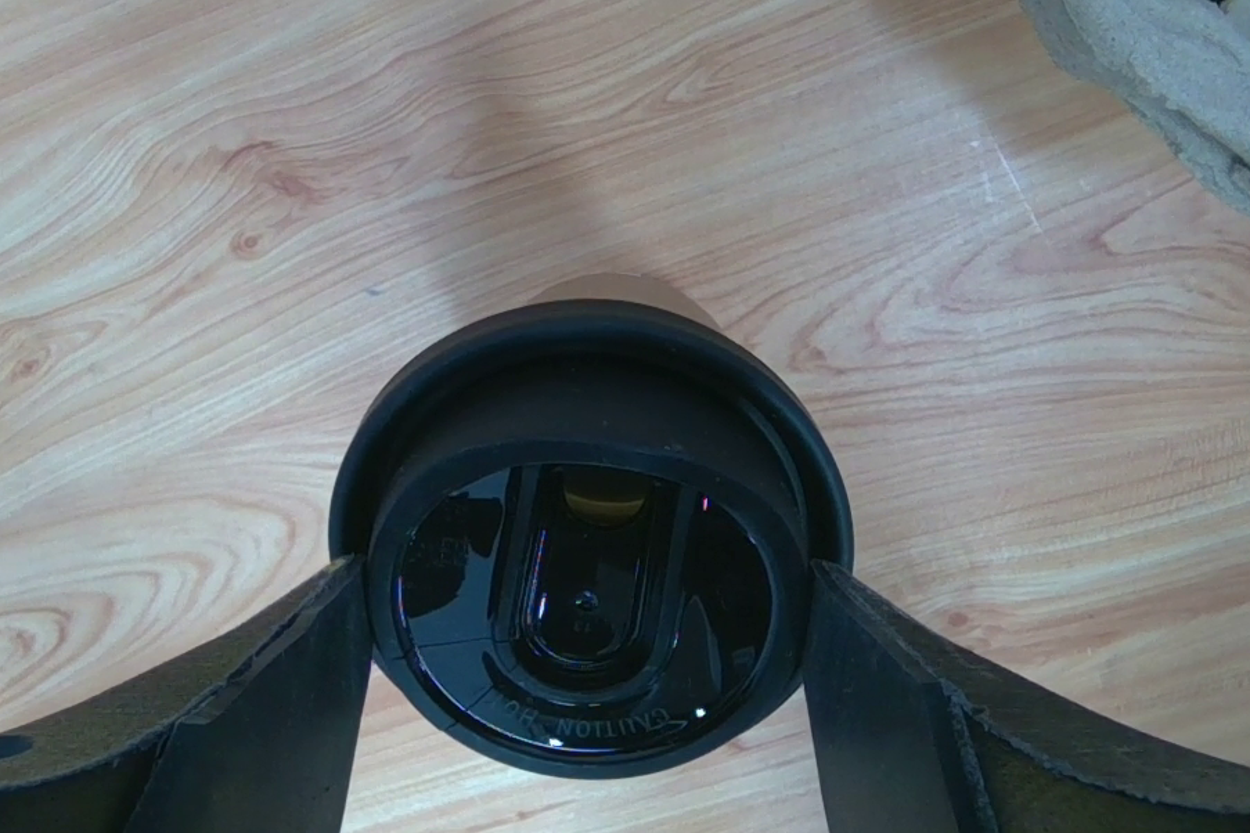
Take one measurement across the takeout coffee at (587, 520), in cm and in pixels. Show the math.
Physical size ~ 8.0 cm
Edges: (508, 311), (680, 762)
Size in pixels = sqrt((680 - 508)**2 + (762 - 311)**2) = 483 px
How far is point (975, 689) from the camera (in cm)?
9.3
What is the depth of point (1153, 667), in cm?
26.4
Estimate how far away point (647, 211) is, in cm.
21.9
